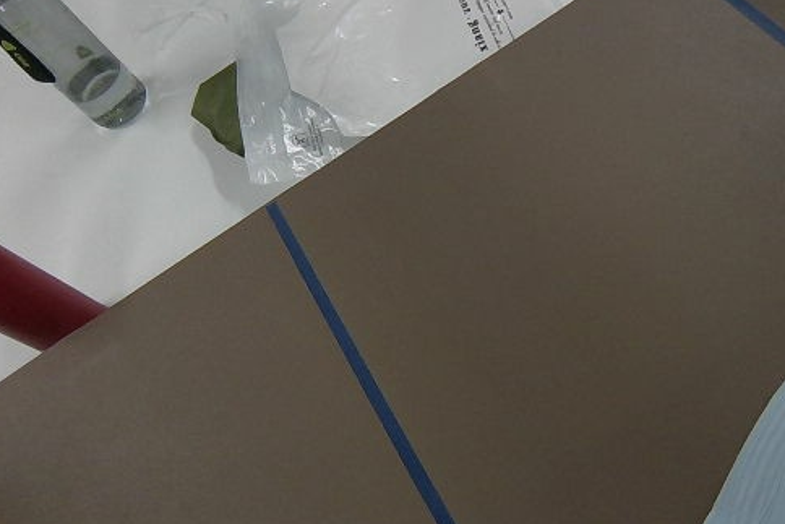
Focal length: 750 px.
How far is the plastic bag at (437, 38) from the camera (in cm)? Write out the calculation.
Physical size ≈ 33.7 cm
Edges: (238, 96), (557, 5)
Apparent size = sqrt((557 - 238)^2 + (96 - 5)^2) = 332 px
Distance = focal length * physical size / apparent size = 750 * 33.7 / 332 = 76.1 cm
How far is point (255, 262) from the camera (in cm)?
59.6
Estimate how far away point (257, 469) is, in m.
0.517
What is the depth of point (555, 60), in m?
0.614
